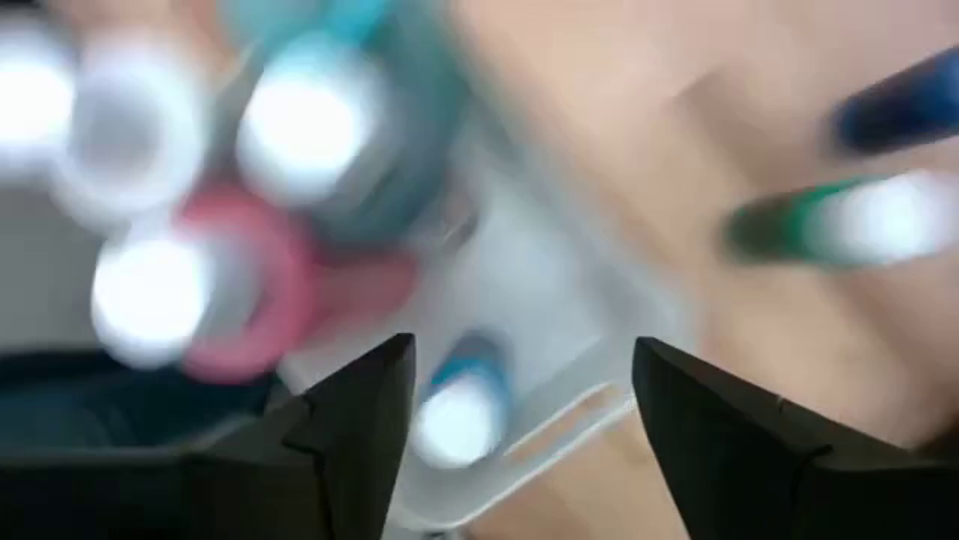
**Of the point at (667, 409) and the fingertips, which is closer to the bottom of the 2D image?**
The point at (667, 409).

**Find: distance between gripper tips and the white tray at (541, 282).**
Approximately 0.154 m.

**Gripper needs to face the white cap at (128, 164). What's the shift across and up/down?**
Left 0.102 m and up 0.038 m.

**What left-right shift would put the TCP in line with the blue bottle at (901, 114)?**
Right 0.165 m.

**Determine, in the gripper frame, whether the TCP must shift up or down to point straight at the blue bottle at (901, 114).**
Up.

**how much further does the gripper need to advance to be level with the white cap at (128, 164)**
Approximately 0.031 m.

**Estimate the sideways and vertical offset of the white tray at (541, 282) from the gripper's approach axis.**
Right 0.022 m and down 0.041 m.

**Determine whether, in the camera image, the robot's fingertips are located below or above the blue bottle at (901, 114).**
Below.

